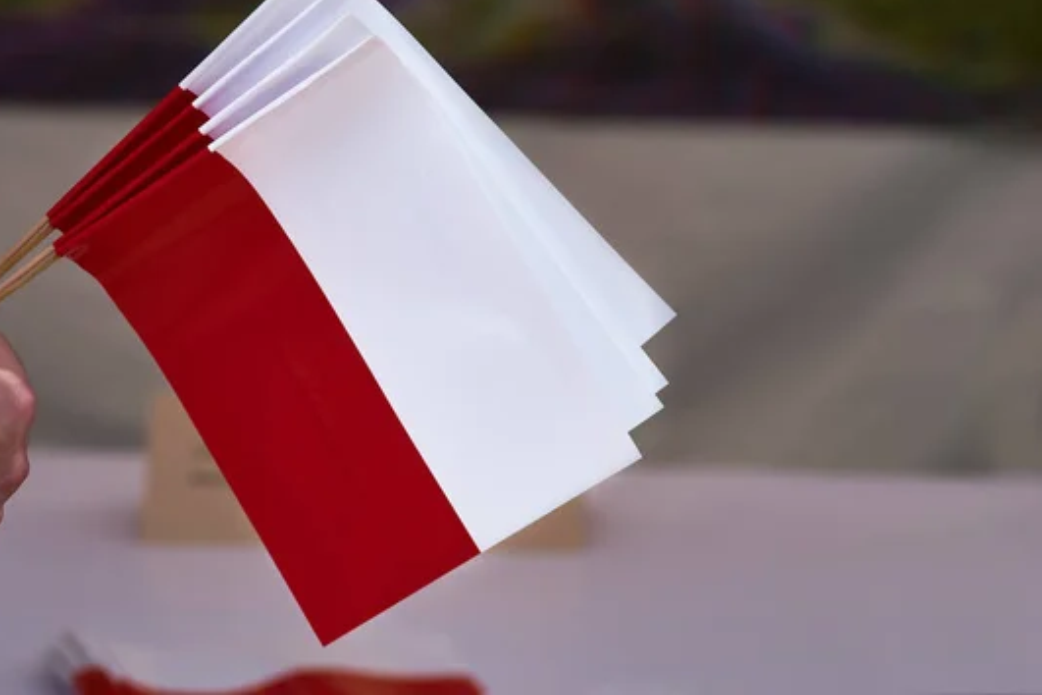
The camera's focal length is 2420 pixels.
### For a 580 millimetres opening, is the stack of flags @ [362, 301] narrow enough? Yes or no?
yes

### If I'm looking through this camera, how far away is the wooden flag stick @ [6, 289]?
1078 millimetres

